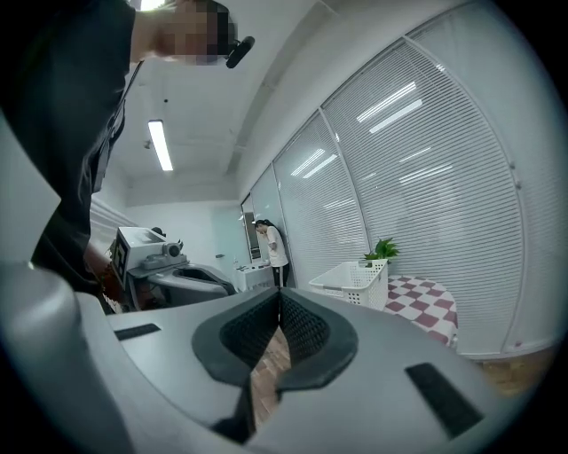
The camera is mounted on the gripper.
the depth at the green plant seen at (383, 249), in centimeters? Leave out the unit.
71.9
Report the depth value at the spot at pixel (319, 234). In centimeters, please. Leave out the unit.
136.3
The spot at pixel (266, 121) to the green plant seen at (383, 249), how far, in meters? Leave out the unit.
2.426
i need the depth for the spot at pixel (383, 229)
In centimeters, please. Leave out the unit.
81.9
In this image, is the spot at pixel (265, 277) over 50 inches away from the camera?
Yep
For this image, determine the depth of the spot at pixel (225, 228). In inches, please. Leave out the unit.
128.5
